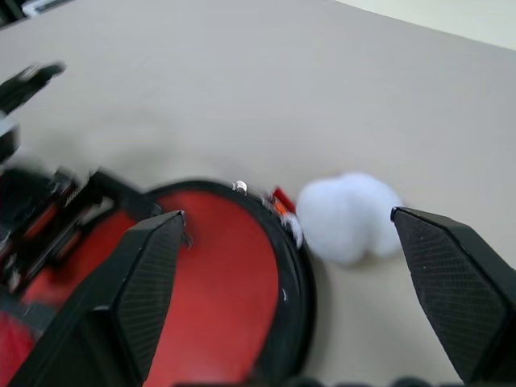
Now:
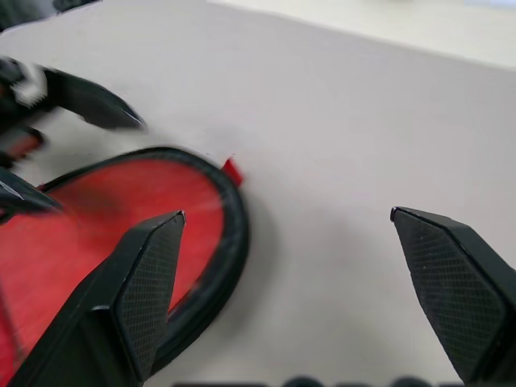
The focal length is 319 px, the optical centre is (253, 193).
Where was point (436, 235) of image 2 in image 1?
on the gripper
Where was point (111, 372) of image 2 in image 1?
on the gripper
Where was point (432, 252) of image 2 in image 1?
on the gripper
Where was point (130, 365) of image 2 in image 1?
on the gripper
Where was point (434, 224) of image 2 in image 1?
on the gripper
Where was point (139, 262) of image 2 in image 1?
on the gripper
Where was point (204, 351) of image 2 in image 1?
out of view
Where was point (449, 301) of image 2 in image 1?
on the gripper
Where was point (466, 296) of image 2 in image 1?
on the gripper
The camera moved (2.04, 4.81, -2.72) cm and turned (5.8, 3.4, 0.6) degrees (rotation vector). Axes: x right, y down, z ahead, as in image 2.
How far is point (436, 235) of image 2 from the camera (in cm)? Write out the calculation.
In image 1: it moves with the camera, so can't triangulate
Depth ≈ 7.9 cm
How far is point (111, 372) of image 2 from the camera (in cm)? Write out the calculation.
In image 1: it moves with the camera, so can't triangulate
Depth ≈ 6.3 cm
